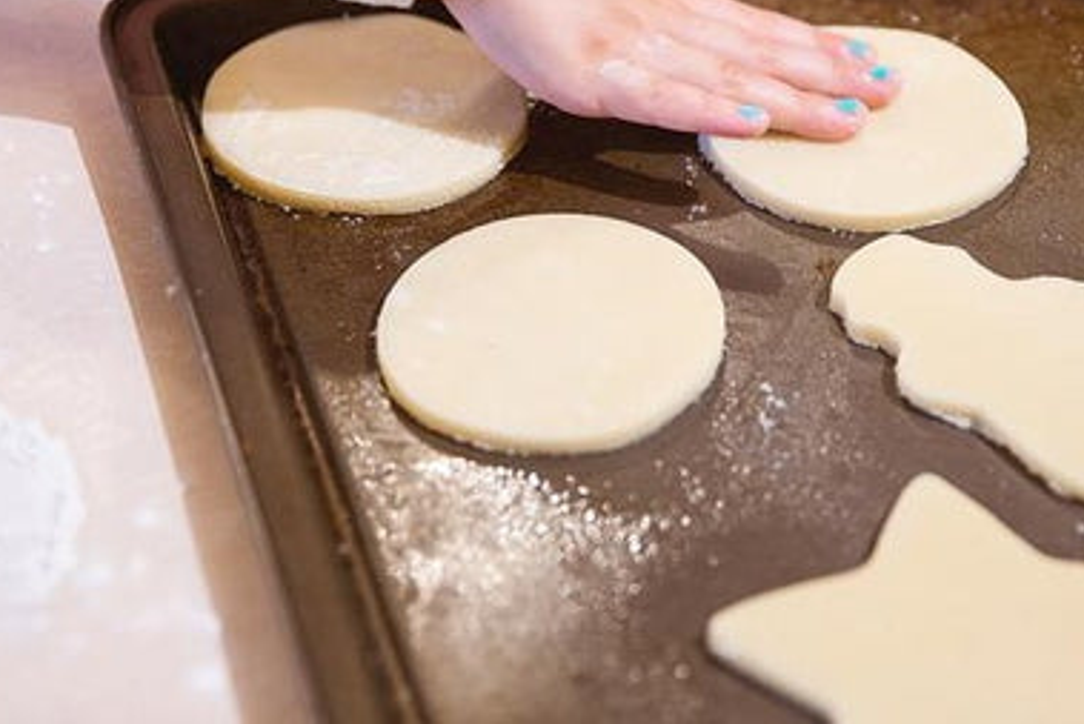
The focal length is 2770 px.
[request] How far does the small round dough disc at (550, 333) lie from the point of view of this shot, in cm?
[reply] 58.5 centimeters
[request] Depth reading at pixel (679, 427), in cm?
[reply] 56.4 centimeters
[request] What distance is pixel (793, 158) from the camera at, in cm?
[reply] 62.6 centimeters
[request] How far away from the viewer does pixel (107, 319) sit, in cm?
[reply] 58.7 centimeters
